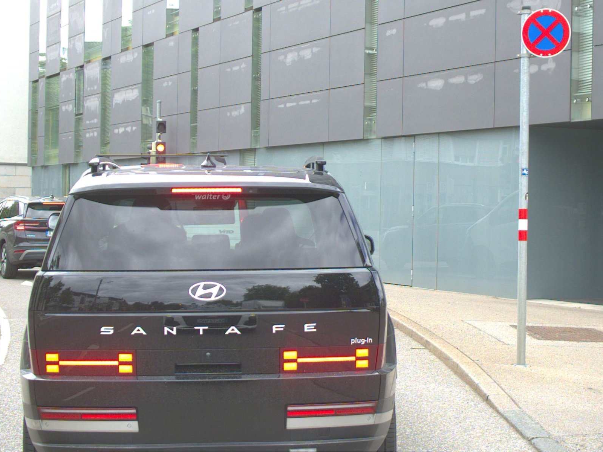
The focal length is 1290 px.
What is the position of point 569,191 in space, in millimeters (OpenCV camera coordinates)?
(4331, -560, 20878)

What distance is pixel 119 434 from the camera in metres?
5.78

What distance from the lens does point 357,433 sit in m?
5.83

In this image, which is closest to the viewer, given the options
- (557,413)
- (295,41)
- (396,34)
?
(557,413)

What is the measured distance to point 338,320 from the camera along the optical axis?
228 inches

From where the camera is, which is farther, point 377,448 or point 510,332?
point 510,332

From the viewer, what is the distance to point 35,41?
55.4 meters

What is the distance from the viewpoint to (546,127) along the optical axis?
20.3 m

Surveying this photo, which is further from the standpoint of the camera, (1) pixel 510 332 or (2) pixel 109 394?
(1) pixel 510 332

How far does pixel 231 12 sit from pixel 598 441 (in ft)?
82.9

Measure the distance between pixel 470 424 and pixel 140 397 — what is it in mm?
3623

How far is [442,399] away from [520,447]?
2.06m

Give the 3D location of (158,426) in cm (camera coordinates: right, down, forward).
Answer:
(-64, 90, 584)

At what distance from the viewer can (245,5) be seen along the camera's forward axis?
31.1 metres

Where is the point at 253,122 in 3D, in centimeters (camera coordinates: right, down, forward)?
(-113, -241, 3038)

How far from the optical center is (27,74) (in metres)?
55.3

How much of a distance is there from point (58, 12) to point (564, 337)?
36.2 m

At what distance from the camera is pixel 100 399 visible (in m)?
5.79

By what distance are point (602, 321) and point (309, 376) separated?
449 inches

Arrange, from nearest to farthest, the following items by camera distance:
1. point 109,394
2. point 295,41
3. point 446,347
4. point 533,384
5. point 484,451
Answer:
point 109,394 → point 484,451 → point 533,384 → point 446,347 → point 295,41

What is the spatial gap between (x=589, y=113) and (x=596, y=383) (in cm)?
947

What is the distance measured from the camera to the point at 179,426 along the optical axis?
589 centimetres
